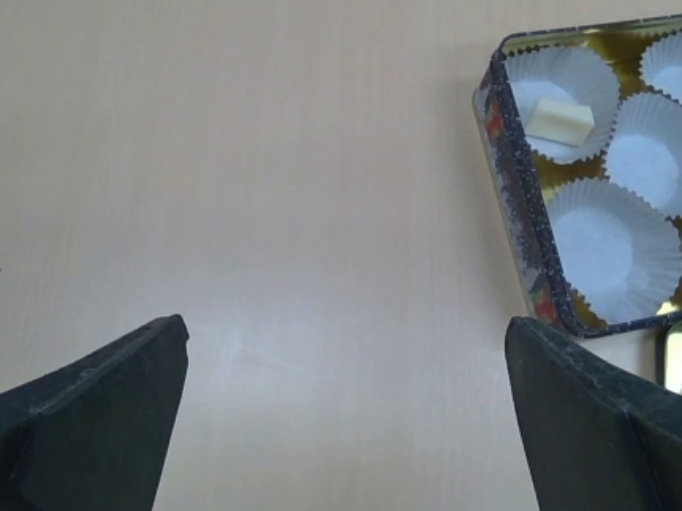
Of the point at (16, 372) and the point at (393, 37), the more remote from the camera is the point at (393, 37).
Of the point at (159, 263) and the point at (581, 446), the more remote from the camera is the point at (159, 263).
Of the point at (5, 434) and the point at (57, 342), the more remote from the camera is the point at (57, 342).
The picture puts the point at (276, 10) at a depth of 39 cm.
